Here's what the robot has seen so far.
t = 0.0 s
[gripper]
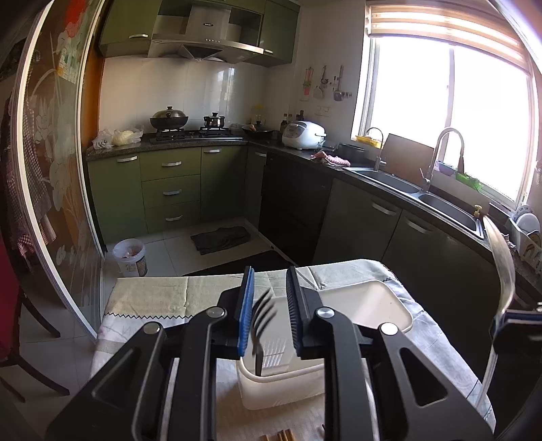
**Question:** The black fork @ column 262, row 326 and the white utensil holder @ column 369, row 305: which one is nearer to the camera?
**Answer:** The black fork

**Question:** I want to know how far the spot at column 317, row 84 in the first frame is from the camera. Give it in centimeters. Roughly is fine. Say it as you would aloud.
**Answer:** One hundred fifty-three centimetres

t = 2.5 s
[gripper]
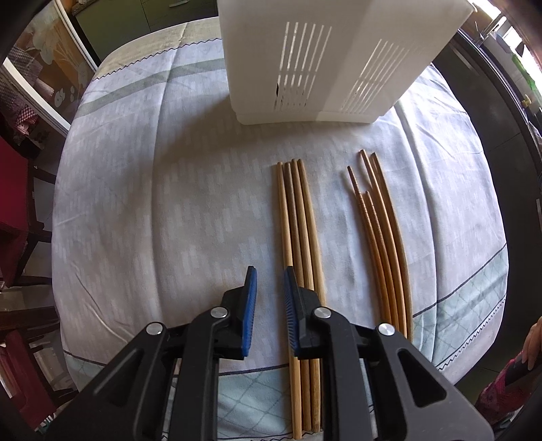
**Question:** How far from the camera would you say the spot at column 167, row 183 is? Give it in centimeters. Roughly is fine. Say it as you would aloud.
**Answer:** Fourteen centimetres

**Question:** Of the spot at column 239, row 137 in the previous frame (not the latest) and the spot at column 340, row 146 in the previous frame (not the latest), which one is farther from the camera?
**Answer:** The spot at column 239, row 137 in the previous frame (not the latest)

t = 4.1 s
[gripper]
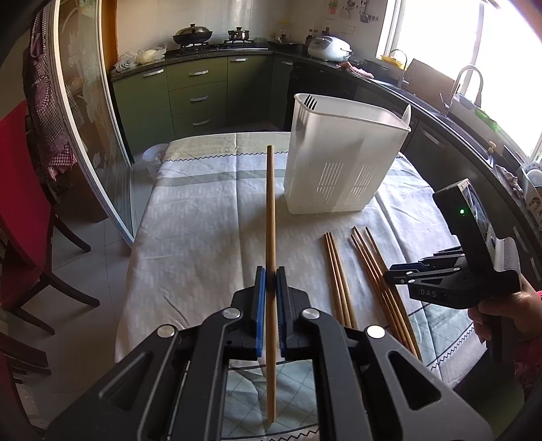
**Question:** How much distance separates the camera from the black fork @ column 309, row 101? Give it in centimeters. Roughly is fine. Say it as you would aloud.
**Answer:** Twenty-one centimetres

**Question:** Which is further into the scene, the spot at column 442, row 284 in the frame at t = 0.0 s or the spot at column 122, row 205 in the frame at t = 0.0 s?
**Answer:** The spot at column 122, row 205 in the frame at t = 0.0 s

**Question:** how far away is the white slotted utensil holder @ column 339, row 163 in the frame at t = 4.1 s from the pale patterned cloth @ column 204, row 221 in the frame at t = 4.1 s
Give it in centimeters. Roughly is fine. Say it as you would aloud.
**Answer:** Nineteen centimetres

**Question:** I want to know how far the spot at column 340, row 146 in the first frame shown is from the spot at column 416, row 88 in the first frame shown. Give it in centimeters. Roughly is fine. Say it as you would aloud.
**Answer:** Seventy-nine centimetres

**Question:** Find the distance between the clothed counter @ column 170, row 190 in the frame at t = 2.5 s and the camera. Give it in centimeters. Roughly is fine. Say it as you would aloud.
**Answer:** Fourteen centimetres

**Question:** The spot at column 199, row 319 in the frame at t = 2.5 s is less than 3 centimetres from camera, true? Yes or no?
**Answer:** No

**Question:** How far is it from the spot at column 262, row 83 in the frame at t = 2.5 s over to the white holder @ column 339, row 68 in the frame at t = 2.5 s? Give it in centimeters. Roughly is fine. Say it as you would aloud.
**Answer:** Five centimetres

